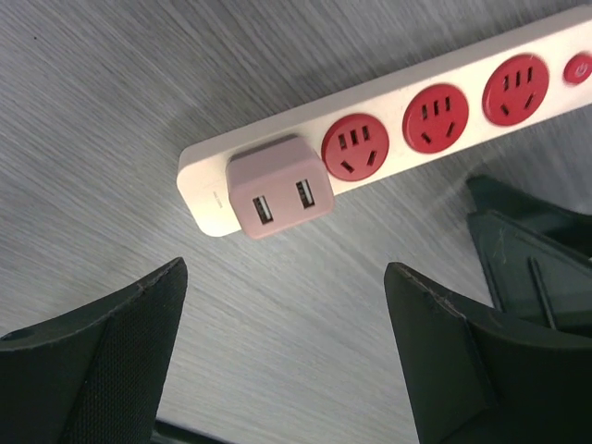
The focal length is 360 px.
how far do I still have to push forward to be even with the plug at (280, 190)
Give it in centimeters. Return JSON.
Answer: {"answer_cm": 2.2}
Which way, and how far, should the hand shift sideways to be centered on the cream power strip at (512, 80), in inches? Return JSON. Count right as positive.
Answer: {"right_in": 4.5}
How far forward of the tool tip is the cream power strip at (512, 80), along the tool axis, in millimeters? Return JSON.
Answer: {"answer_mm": 92}
